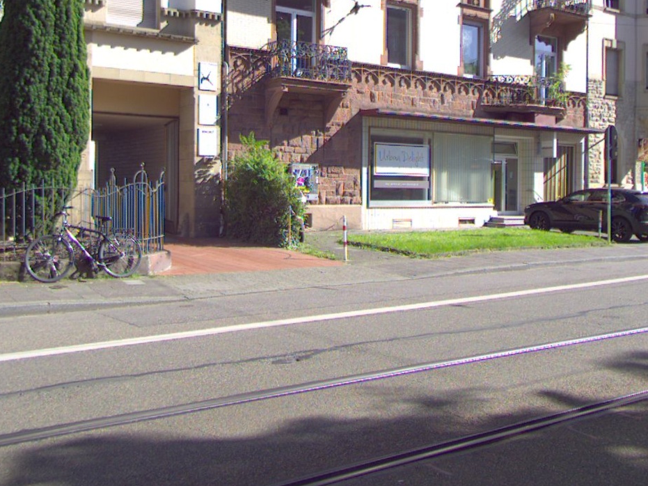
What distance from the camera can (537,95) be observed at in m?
26.7

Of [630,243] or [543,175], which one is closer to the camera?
[630,243]

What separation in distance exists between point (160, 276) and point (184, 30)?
9.01 meters

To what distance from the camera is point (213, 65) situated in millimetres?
18110

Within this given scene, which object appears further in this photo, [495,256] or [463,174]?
[463,174]

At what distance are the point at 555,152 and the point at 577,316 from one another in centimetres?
2065

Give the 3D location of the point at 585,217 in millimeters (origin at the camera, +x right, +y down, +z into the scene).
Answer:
(8022, -781, 21640)

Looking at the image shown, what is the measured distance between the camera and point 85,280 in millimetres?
10219

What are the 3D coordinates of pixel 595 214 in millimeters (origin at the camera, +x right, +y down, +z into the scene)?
(7799, -806, 20223)

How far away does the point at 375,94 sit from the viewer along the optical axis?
855 inches

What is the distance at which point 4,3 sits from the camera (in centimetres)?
1041

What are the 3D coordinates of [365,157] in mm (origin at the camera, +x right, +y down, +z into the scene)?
(1308, -2606, 21583)

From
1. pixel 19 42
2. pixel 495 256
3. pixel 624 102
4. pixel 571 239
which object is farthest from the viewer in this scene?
pixel 624 102

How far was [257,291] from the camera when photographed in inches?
393

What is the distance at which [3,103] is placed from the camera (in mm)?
10355

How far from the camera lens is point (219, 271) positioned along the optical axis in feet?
38.5

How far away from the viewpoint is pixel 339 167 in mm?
21083

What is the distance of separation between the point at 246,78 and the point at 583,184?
15650 millimetres

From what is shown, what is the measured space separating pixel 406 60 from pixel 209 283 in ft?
46.8

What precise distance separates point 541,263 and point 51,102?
999 centimetres

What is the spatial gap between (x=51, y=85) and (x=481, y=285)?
753cm

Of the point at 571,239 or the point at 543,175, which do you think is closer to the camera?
the point at 571,239

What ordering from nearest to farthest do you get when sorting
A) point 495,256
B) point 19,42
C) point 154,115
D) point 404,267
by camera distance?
point 19,42, point 404,267, point 495,256, point 154,115
